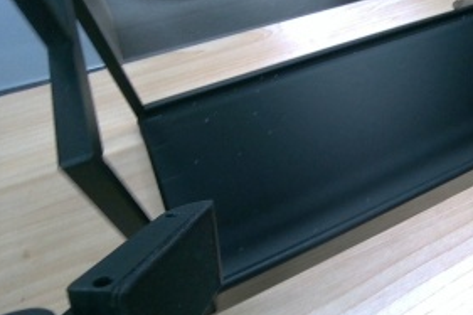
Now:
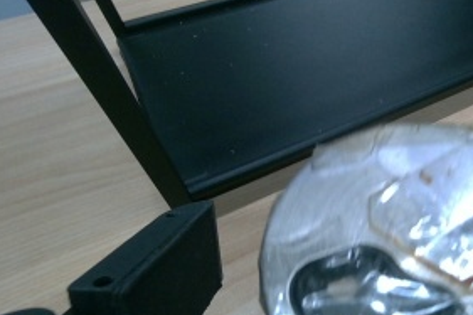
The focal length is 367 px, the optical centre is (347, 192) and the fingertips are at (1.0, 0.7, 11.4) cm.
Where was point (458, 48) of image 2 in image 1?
[440, 142]
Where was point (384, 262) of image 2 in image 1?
out of view
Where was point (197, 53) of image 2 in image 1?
[209, 139]
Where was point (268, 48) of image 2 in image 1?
[272, 136]
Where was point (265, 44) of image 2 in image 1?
[269, 132]
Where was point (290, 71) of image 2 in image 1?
[291, 163]
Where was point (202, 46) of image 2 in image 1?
[214, 131]
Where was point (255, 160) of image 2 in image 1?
[258, 263]
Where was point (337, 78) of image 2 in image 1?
[333, 172]
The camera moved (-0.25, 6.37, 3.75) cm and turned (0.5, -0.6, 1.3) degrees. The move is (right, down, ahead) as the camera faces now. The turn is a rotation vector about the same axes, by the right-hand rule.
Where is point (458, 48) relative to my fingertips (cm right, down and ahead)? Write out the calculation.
Match in image 1: (440, 142)
Lens distortion: small
Without the rotation = (440, 142) rotated by (-0.5, 0.6, -1.3) degrees = (443, 143)
Parallax in y = 143 - 48 = 95 px
Pixels from centre = 143 - 192 = -49 px
Depth = (focal length * move down - pixels from centre * move ahead) / parallax = (367 * 6.37 - (-49) * 3.75) / 95 = (2337.79 - (-183.75)) / 95 = 2521.54 / 95 = 26.5 cm
Right of the camera = (x - centre x) * depth / focal length = (458 - 347) * 26.5 / 367 = 8.0 cm
Down from the camera = (y - centre y) * depth / focal length = (48 - 192) * 26.5 / 367 = -10.4 cm
Offset = (right, down, depth) - fingertips = (8.0, -10.4, 26.5) - (1.0, 0.7, 11.4) = (7.0, -11.1, 15.1) cm
Between the fingers? no
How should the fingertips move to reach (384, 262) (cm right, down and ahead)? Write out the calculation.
Match in image 1: out of view, so can't triangulate
Depth ~ 7.3 cm
Right of the camera = (x - centre x) * depth / focal length = (384 - 347) * 7.3 / 367 = 0.7 cm
Down from the camera = (y - centre y) * depth / focal length = (262 - 192) * 7.3 / 367 = 1.4 cm
Offset = (right, down, depth) - fingertips = (0.7, 1.4, 7.3) - (1.0, 0.7, 11.4) = (-0.3, 0.7, -4.1) cm
Between the fingers? maybe
